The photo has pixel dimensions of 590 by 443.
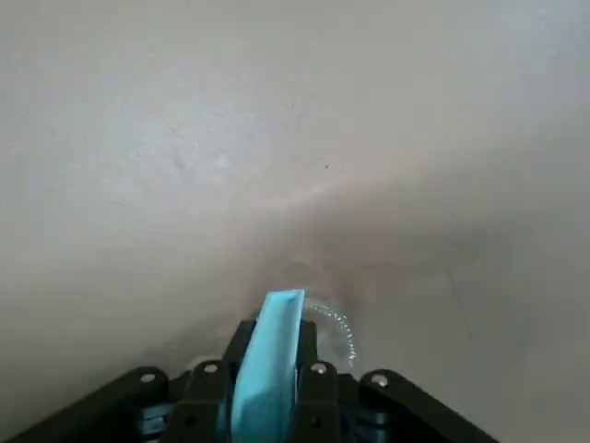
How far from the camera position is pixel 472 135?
25.1 centimetres

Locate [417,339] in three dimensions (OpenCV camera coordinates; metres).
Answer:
(0.091, 0.085, 0.269)

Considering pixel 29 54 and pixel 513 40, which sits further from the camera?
pixel 29 54

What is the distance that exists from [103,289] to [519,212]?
1.043ft

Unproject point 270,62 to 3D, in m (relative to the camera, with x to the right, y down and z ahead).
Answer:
(-0.018, -0.117, 0.253)

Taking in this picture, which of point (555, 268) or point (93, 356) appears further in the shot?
point (93, 356)

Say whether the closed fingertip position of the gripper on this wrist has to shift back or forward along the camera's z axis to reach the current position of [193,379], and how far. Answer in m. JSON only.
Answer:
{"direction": "back", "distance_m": 0.052}

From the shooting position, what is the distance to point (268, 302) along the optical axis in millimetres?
153

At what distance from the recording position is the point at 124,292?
0.278m

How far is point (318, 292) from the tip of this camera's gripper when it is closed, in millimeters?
116

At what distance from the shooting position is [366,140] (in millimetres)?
255

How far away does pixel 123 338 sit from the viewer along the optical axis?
0.283 m

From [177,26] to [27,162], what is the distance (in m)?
0.155

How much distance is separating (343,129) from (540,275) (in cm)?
17.9

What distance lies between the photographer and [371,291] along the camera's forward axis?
26.7 centimetres

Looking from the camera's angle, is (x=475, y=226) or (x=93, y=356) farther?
(x=93, y=356)

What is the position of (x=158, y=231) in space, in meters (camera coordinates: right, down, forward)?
(-0.105, 0.003, 0.272)

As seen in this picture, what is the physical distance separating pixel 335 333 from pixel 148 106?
0.218m

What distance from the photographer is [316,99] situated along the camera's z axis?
254mm

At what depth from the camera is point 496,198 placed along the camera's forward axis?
0.254 metres

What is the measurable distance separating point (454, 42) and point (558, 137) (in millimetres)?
98

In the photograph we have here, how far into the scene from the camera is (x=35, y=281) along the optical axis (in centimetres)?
28.2

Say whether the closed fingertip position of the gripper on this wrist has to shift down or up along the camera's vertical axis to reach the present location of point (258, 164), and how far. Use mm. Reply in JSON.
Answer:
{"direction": "up", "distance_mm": 96}

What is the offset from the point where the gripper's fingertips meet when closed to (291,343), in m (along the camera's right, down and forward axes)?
(0.007, -0.010, -0.031)

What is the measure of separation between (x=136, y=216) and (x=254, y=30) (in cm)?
16.1
